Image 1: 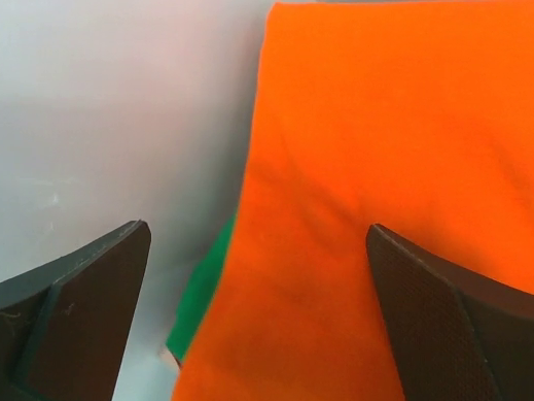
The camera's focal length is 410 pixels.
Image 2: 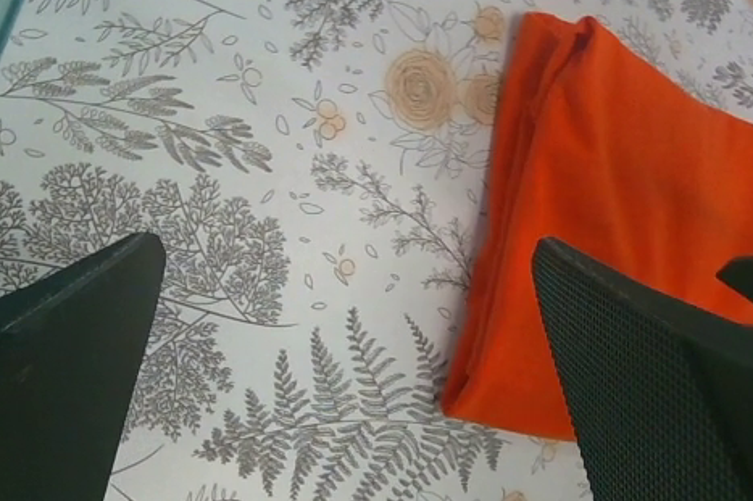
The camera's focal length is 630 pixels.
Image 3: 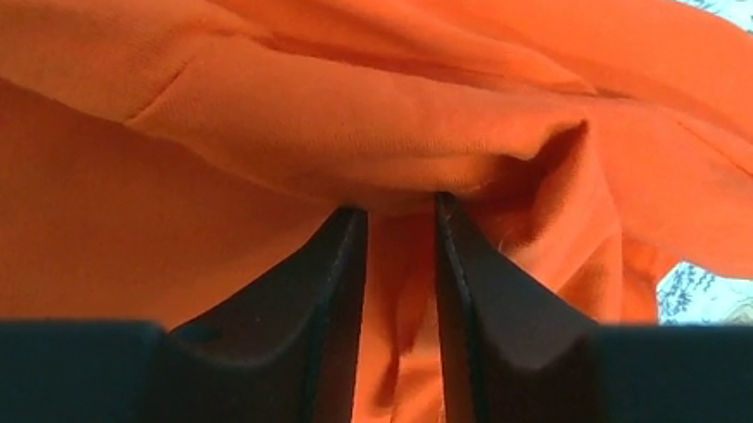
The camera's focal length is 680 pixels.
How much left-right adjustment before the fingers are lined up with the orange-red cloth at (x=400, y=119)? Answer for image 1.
5.4 cm right

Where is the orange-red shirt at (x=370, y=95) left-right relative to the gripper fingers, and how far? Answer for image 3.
0.5 cm left

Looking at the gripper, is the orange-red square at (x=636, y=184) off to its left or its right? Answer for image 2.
Right

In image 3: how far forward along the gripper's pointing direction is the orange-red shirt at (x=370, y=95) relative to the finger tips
About 0.7 cm

